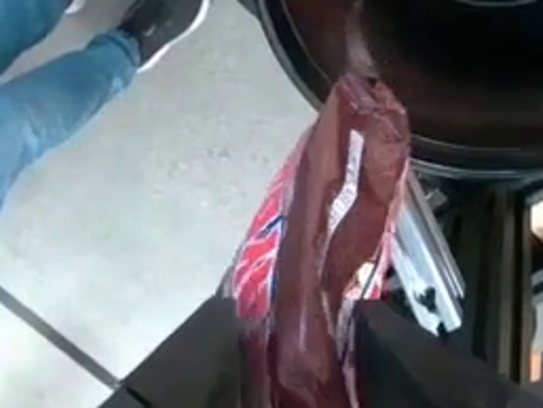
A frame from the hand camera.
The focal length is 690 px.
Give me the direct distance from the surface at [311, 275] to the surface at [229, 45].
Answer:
Somewhere around 51.3 inches.
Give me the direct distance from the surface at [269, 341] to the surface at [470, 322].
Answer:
Somewhere around 8.5 inches.
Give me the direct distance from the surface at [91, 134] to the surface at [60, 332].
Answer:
Somewhere around 32.0 inches.
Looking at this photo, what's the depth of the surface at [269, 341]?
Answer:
Somewhere near 3.9 inches.
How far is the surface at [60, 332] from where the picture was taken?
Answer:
About 83.7 inches from the camera.
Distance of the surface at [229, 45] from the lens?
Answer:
Around 53.5 inches.
